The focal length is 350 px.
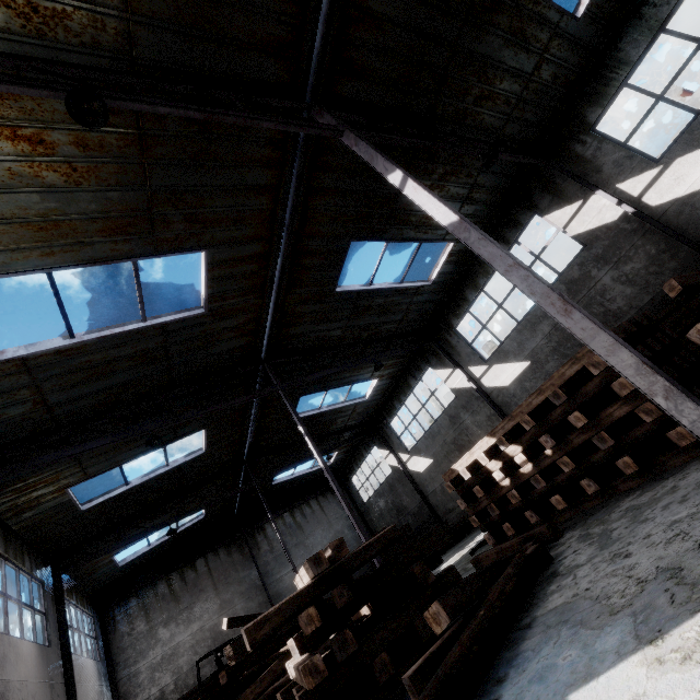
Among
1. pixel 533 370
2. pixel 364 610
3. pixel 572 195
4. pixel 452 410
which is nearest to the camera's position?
pixel 364 610

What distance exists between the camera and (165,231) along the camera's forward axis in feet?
23.7

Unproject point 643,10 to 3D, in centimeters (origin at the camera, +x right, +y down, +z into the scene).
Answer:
(722, -835, 861)

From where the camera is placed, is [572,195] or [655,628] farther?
[572,195]

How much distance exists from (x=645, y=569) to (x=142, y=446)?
1320 centimetres

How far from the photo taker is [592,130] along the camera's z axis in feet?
32.8

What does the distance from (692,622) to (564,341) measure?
11111 mm

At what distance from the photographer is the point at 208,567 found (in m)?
21.3

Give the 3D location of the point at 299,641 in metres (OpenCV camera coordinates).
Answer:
(-0.76, 4.33, 5.20)

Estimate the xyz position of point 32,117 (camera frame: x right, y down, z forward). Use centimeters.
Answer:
(-447, -327, 493)

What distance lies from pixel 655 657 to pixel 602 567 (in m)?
1.89

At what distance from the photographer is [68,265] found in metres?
6.54

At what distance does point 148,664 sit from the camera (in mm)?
17875

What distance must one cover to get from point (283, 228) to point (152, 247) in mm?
3168

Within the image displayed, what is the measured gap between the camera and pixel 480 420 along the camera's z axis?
15391mm

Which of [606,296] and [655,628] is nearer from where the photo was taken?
[655,628]

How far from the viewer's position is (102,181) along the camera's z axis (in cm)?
595

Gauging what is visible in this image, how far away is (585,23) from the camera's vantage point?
28.3ft

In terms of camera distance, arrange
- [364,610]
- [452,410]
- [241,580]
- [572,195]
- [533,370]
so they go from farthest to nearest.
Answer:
1. [241,580]
2. [452,410]
3. [533,370]
4. [572,195]
5. [364,610]

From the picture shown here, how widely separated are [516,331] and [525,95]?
7.36 m

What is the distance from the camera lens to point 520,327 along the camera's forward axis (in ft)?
42.6

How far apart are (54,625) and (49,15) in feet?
54.9

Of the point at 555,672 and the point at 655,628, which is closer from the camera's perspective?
the point at 655,628
